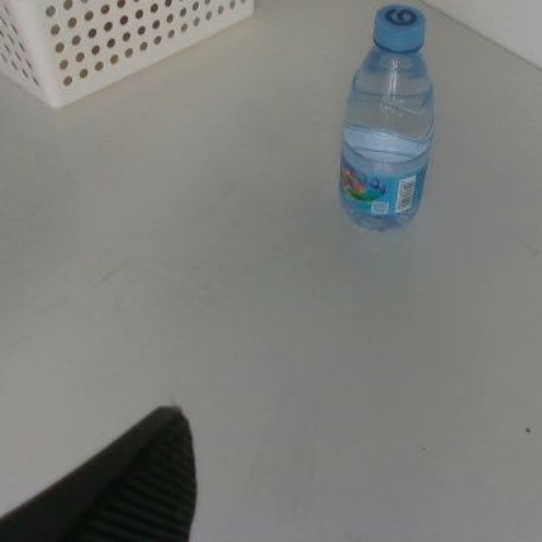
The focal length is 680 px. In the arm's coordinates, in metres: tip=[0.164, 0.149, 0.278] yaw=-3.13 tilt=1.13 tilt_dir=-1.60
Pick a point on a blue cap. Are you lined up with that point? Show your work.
Blue cap: pixel (405, 21)
Going straight down, the gripper lands: below the picture
Offset right in the picture ≈ 0.023 m
Offset up in the picture ≈ 0.346 m
Picture right, in the arm's axes = (cos(yaw), sin(yaw)) = (cos(-3.13), sin(-3.13)) = (-1.000, -0.012)
Picture up, in the arm's axes = (-sin(yaw), cos(yaw)) = (0.012, -1.000)
Move = offset right × picture right + offset up × picture up = 0.023 × (-1.000, -0.012) + 0.346 × (0.012, -1.000) = (-0.019, -0.346) m
Target = tip + move = (0.164, 0.149) + (-0.019, -0.346) = (0.145, -0.197) m
Length of the move = √((-0.019)² + (-0.346)²) = 0.347 m
Lined up (within 0.02 m)? 0.347 ≥ 0.02, so no
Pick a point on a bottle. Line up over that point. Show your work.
Bottle: pixel (389, 119)
Going straight down, the gripper lands: below the picture
Offset right in the picture ≈ 0.019 m
Offset up in the picture ≈ 0.321 m
Picture right, in the arm's axes = (cos(yaw), sin(yaw)) = (cos(-3.13), sin(-3.13)) = (-1.000, -0.012)
Picture up, in the arm's axes = (-sin(yaw), cos(yaw)) = (0.012, -1.000)
Move = offset right × picture right + offset up × picture up = 0.019 × (-1.000, -0.012) + 0.321 × (0.012, -1.000) = (-0.015, -0.321) m
Target = tip + move = (0.164, 0.149) + (-0.015, -0.321) = (0.149, -0.172) m
Length of the move = √((-0.015)² + (-0.321)²) = 0.321 m
Lined up before moving (within 0.02 m)? 0.321 ≥ 0.02, so no
